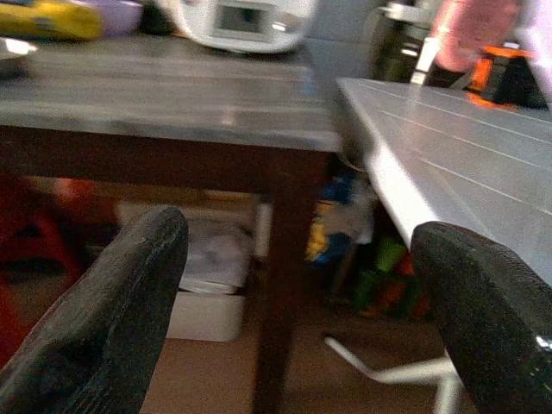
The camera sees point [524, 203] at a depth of 282 mm.
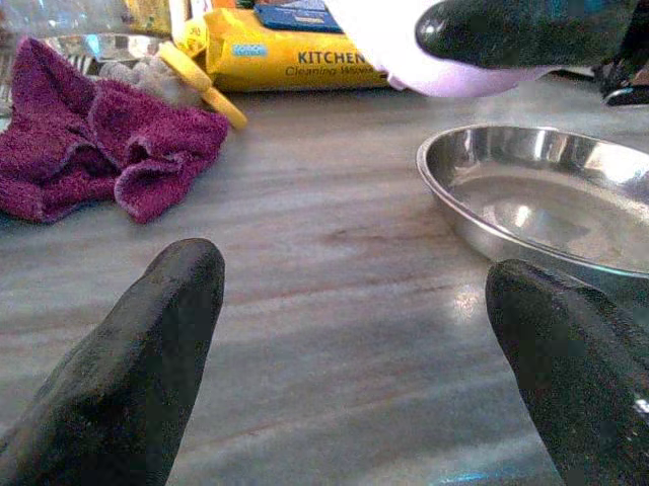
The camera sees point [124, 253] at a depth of 186 mm.
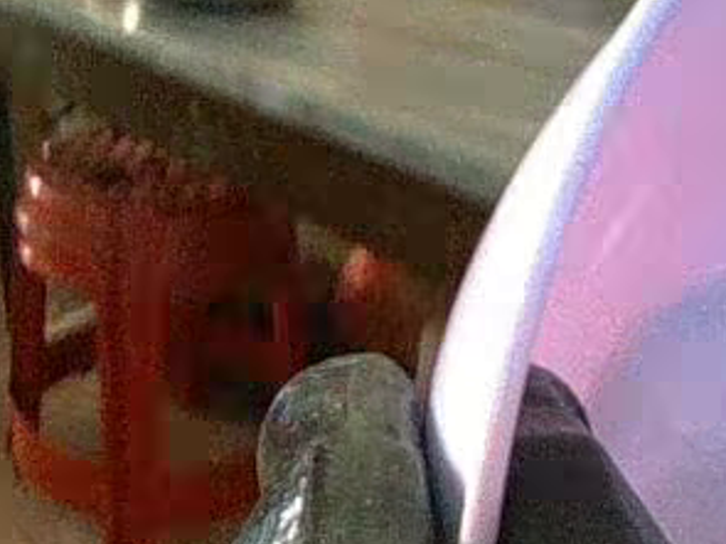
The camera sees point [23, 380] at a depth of 1295 mm.
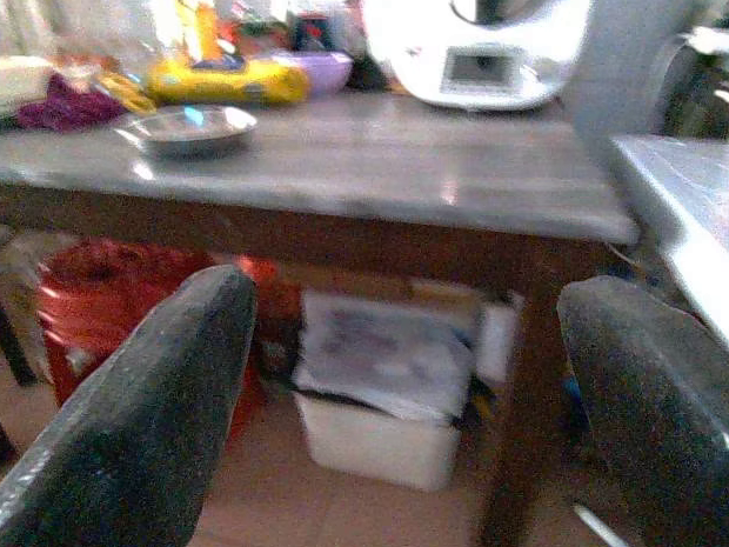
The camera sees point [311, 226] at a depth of 470 mm.
